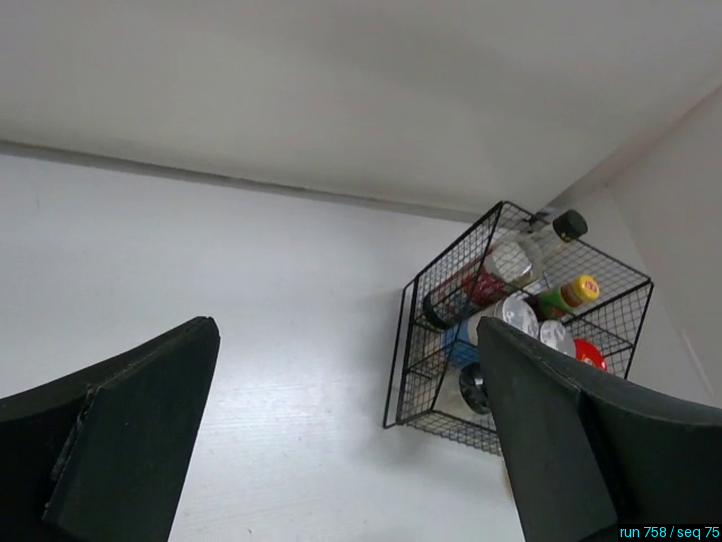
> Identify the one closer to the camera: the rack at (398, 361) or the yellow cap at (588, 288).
The yellow cap
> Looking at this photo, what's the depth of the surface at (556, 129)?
Around 27 in
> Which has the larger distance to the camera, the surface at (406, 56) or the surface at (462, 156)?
The surface at (462, 156)
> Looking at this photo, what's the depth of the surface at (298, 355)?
Around 22 in
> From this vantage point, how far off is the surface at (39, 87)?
Around 19 in
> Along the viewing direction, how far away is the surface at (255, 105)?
Around 22 in
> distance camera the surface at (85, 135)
Around 21 in
